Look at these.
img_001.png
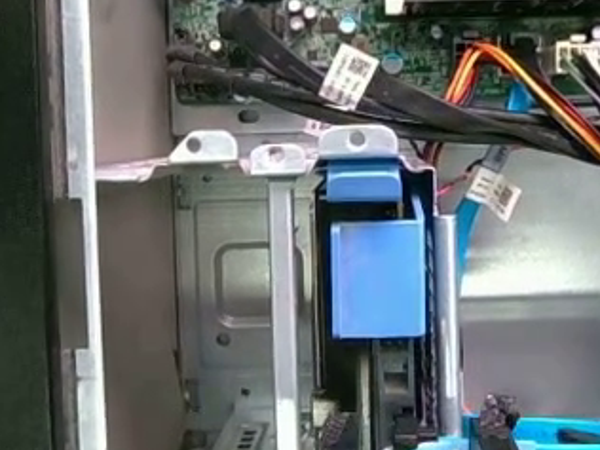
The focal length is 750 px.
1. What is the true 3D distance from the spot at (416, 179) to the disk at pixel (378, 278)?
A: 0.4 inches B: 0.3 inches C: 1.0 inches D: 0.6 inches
C
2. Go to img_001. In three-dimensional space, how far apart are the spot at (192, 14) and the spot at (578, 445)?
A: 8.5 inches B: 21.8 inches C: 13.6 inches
A
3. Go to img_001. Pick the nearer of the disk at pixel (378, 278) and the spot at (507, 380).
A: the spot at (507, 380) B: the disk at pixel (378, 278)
B
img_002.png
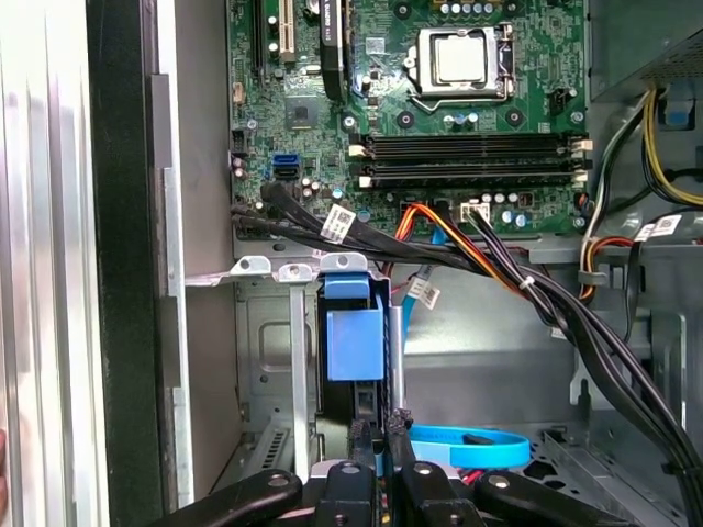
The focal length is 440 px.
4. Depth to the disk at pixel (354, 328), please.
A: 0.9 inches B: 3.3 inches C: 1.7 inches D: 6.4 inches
D
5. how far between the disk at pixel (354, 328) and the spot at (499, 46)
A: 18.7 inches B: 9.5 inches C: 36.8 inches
B
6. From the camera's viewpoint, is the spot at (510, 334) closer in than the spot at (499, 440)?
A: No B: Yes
A
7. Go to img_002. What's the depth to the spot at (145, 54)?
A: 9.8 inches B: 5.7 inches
B
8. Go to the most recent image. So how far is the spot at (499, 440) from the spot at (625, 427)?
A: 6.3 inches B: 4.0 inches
A
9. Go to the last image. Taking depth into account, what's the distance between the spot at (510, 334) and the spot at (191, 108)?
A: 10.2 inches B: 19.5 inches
A
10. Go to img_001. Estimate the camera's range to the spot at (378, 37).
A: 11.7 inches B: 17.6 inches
A
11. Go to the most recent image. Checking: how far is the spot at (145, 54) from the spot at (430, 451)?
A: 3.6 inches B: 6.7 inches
B
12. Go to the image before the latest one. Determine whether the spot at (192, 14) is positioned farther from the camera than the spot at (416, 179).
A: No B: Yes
B
